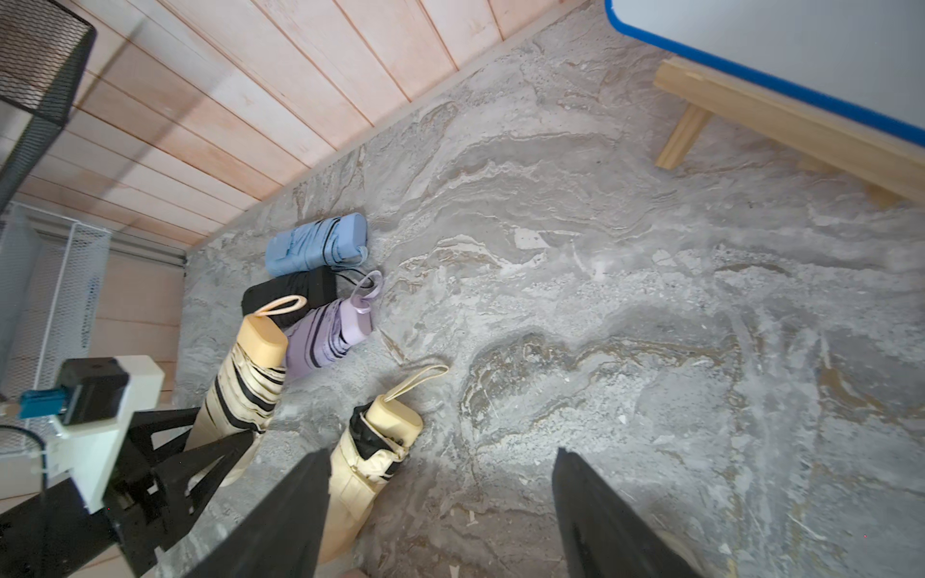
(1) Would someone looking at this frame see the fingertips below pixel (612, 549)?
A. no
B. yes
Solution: A.
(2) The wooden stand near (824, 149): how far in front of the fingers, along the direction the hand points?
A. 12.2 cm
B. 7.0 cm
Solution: A.
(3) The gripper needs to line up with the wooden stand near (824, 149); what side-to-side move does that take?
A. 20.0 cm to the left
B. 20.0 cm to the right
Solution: B.
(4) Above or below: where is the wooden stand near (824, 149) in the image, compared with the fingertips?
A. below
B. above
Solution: B.
